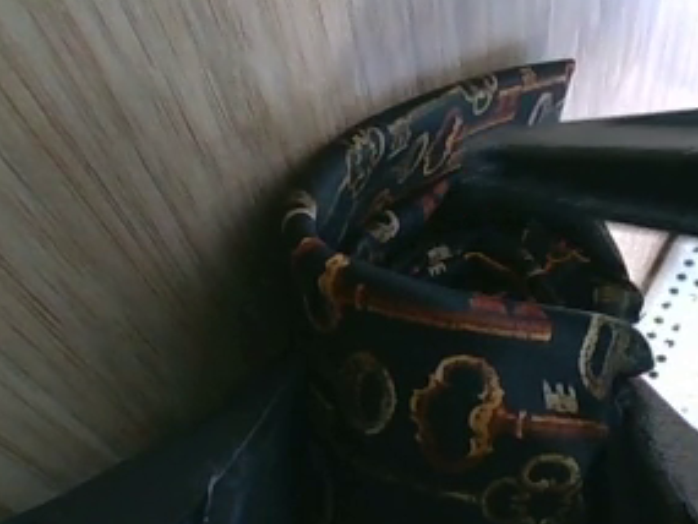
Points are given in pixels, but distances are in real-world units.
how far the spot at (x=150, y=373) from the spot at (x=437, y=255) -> 4.5 centimeters or so.
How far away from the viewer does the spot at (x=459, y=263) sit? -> 13.8 centimeters.
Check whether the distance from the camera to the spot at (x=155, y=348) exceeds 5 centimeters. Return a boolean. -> True
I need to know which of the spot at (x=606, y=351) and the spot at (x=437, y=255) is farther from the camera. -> Looks like the spot at (x=437, y=255).
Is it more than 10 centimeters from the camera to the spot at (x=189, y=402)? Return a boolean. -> True
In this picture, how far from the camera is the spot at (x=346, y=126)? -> That's 13.1 centimeters.
